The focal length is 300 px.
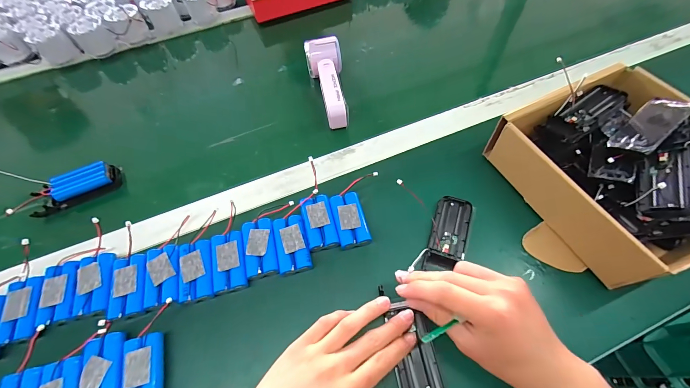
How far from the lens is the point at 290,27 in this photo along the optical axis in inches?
26.03

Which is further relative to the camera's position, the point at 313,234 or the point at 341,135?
the point at 341,135

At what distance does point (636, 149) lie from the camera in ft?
1.04

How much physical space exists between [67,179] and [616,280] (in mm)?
652

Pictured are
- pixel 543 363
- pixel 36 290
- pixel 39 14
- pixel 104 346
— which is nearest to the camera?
pixel 543 363

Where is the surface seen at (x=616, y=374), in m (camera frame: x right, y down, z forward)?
(0.381, 0.254, 0.419)

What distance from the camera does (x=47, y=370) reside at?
0.945 feet

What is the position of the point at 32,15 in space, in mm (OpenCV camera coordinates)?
(-587, -335, 562)

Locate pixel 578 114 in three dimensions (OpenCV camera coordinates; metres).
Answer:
(0.284, -0.096, 0.364)

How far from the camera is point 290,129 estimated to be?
442 mm

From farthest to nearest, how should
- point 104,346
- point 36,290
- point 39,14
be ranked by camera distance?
point 39,14
point 36,290
point 104,346

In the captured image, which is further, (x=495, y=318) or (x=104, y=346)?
(x=104, y=346)

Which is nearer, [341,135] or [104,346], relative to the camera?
[104,346]

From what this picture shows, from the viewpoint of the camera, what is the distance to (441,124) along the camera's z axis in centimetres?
43.8

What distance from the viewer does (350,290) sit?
33.7cm

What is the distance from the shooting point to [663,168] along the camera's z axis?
313 millimetres

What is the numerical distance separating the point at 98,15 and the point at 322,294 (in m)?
0.65

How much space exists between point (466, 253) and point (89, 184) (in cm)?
48.0

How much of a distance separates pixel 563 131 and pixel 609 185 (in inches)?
3.08

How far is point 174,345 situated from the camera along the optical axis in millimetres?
311

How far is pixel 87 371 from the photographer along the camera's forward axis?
285 millimetres

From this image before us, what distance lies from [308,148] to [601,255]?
0.37 m

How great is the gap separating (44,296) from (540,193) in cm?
56.1
